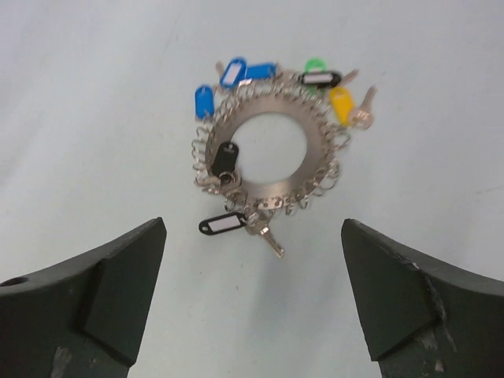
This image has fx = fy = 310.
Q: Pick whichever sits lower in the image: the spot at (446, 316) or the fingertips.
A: the spot at (446, 316)
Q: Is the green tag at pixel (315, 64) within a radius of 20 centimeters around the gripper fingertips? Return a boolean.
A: false
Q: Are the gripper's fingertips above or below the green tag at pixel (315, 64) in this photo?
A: below
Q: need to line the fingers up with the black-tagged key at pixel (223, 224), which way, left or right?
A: left
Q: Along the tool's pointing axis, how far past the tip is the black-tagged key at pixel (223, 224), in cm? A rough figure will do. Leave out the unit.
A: 9
